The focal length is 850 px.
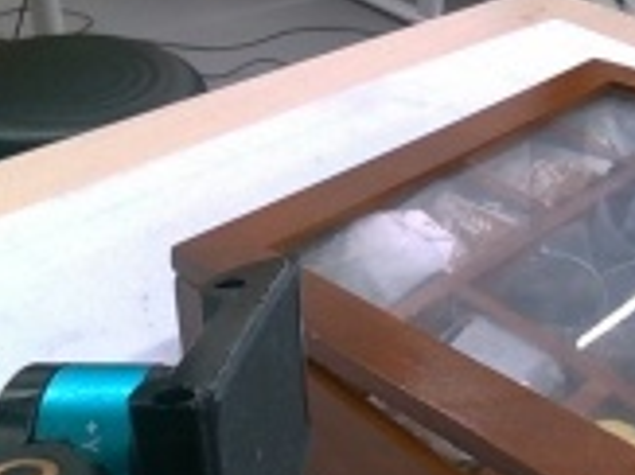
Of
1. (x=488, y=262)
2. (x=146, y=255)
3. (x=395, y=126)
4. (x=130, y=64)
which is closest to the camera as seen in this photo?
(x=488, y=262)

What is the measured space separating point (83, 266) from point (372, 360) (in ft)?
0.61

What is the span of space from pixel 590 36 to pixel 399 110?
214 mm

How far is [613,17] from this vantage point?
69.2cm

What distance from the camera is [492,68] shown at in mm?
574

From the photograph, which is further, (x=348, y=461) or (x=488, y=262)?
(x=488, y=262)

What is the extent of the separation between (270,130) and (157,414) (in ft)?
1.36

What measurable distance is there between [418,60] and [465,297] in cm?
33.4

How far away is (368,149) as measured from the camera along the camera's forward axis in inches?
18.62

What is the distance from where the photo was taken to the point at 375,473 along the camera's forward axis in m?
0.24

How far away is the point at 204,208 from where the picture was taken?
0.42m

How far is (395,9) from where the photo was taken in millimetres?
2480

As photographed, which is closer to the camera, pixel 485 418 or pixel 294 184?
pixel 485 418

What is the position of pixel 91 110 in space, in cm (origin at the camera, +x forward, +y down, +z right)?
(99.9, -13.8, -24.4)

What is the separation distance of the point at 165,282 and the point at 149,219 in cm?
4.9

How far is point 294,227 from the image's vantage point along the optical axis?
0.30 metres

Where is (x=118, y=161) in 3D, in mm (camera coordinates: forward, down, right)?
(454, -37, -98)

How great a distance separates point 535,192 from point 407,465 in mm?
151

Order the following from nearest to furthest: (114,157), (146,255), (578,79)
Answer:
(146,255)
(578,79)
(114,157)

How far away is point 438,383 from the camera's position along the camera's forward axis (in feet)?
0.73

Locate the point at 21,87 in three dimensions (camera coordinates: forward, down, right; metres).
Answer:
(1.039, -0.167, -0.330)

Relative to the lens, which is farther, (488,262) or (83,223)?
(83,223)

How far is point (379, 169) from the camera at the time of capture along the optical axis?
0.33 metres
